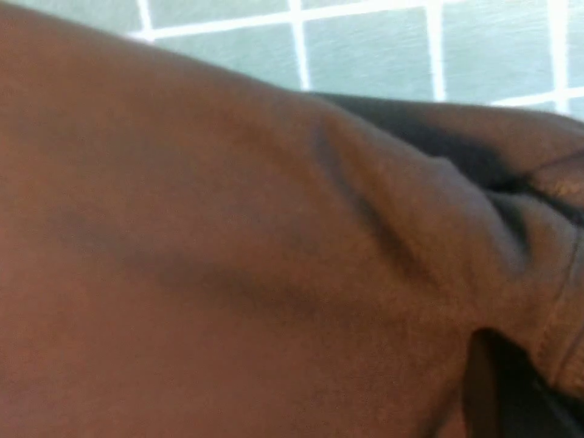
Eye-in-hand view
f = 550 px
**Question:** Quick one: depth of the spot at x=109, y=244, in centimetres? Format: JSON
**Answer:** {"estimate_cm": 15.9}

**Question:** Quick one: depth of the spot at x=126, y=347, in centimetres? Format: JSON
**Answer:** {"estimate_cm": 16.0}

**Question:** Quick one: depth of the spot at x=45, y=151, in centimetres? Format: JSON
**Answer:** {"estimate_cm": 16.4}

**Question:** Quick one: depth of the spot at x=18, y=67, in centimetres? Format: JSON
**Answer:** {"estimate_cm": 16.6}

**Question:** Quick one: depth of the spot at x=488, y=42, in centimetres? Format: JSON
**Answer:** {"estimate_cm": 18.3}

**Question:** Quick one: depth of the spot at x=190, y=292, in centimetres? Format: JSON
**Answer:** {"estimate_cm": 15.6}

